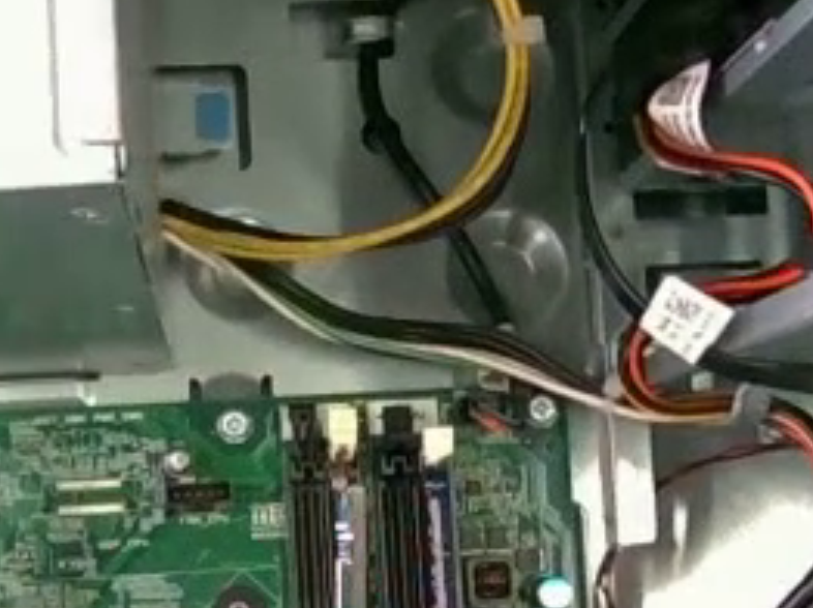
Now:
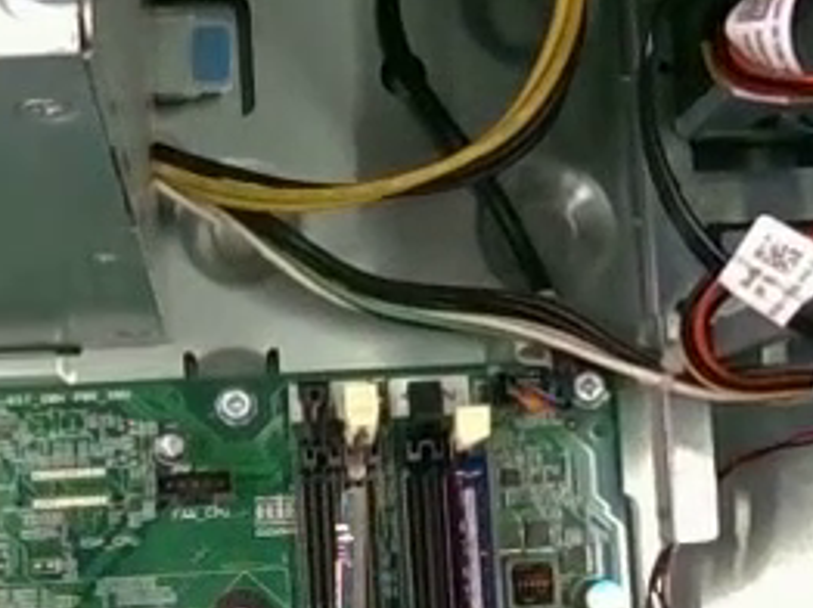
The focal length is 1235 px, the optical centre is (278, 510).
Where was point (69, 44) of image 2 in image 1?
[108, 176]
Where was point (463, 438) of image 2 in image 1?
[431, 455]
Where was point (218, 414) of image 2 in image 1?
[219, 432]
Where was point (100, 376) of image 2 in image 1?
[116, 399]
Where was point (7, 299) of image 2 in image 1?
[40, 338]
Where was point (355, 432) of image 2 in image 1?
[337, 449]
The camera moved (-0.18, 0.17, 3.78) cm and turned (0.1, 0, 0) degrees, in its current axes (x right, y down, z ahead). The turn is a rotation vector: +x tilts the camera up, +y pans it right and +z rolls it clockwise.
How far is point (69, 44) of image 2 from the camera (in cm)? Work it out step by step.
Match in image 1: (108, 176)
Lens distortion: small
Without the rotation = (108, 176) rotated by (-0.1, 0, 0) degrees = (108, 178)
Shift in y = 178 − 44 = 134 px
Pixels from centre = 178 − 510 = -332 px
Depth = (focal length × move down − pixels from centre × move ahead) ÷ shift = (1235 × 0.17 − (-332) × 3.78) ÷ 134 = (209.95 − (-1254.96)) ÷ 134 = 1464.91 ÷ 134 = 10.9 cm
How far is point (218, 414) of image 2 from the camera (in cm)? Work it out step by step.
Match in image 1: (219, 432)
Lens distortion: small
Without the rotation = (219, 432) rotated by (-0.1, 0, 0) degrees = (219, 434)
Shift in y = 434 − 414 = 20 px
Pixels from centre = 434 − 510 = -76 px
Depth = (focal length × move down − pixels from centre × move ahead) ÷ shift = (1235 × 0.17 − (-76) × 3.78) ÷ 20 = (209.95 − (-287.28)) ÷ 20 = 497.23 ÷ 20 = 24.9 cm
